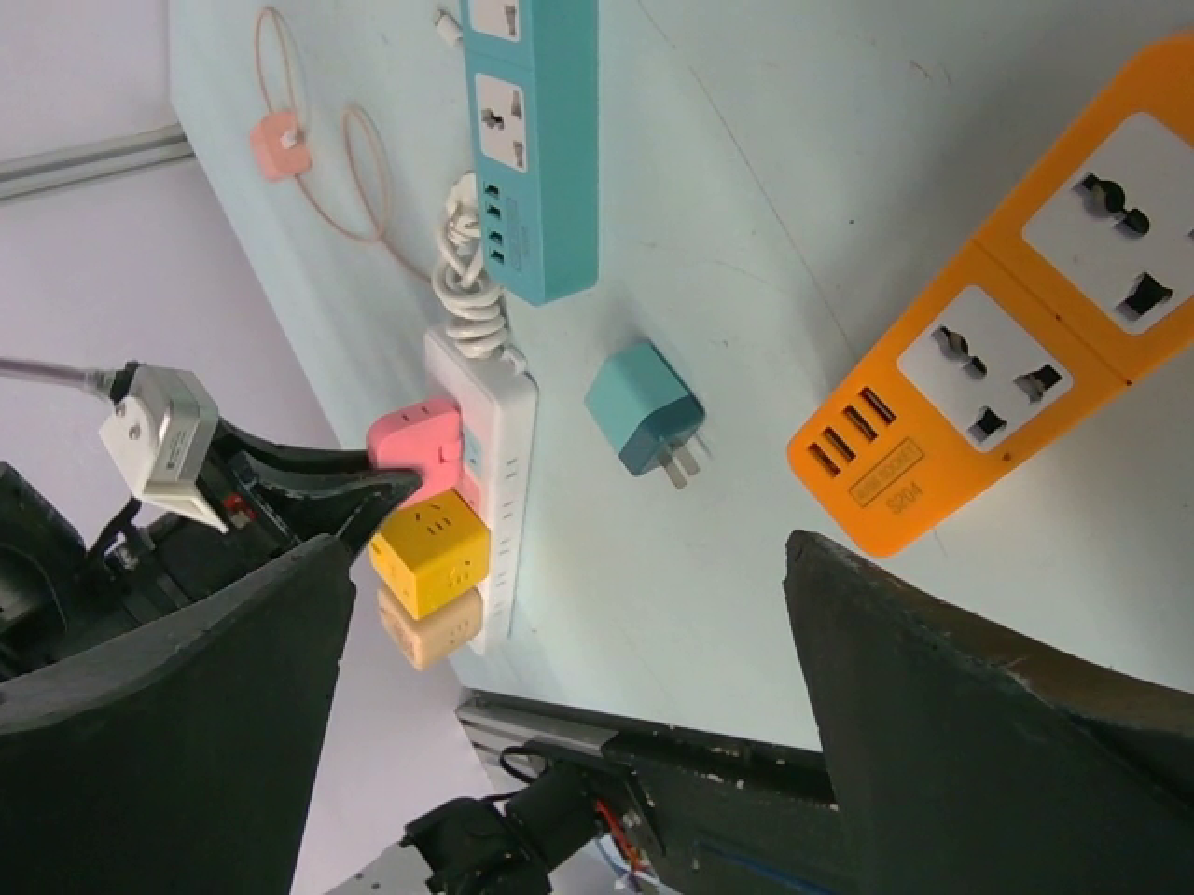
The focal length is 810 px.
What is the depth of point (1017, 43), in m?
0.191
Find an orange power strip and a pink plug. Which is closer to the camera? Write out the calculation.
Orange power strip: pixel (1081, 261), depth ≈ 17.1 cm
Pink plug: pixel (416, 439), depth ≈ 46.6 cm
Comparison: 17.1 < 46.6
Answer: orange power strip
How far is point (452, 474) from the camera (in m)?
0.508
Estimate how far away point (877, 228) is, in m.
0.243
